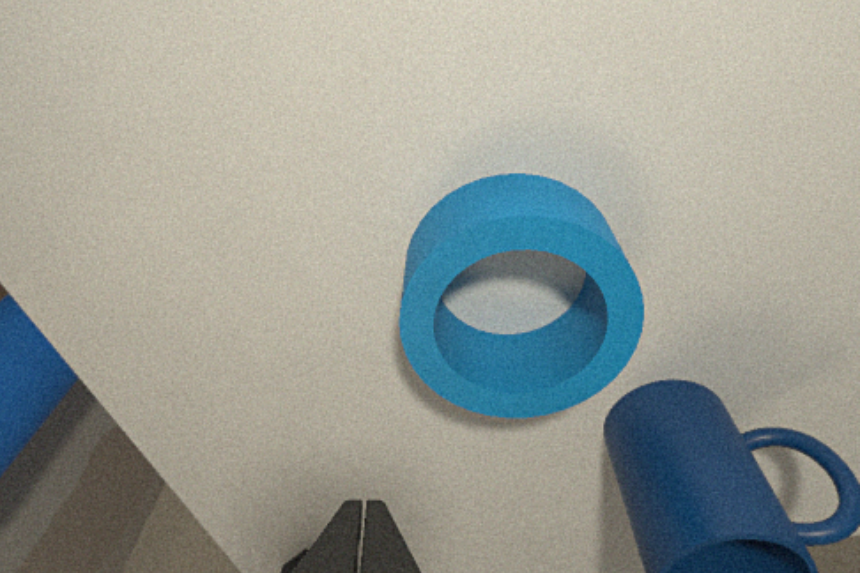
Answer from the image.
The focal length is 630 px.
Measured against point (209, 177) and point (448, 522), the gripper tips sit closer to point (209, 177).
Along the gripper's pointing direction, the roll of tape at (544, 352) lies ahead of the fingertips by 0.170 m.
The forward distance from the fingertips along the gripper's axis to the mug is 0.108 m.
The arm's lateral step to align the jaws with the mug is 0.142 m to the right.
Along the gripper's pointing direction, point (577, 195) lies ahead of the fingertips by 0.182 m.
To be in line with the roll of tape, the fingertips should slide 0.074 m to the right.
